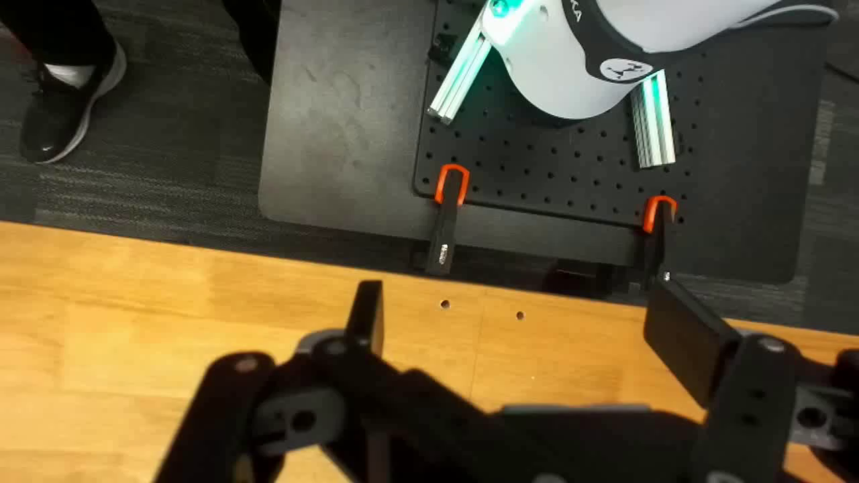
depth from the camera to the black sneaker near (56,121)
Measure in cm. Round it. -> Somewhere near 117 cm.
